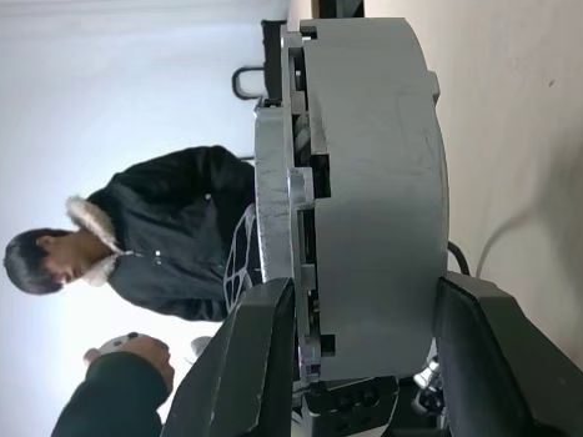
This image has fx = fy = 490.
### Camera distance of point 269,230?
10.4 cm

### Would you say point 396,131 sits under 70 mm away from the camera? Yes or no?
no

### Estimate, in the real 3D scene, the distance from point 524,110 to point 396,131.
14.6 cm

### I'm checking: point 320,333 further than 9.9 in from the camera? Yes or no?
no

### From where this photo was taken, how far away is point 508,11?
22.7 cm

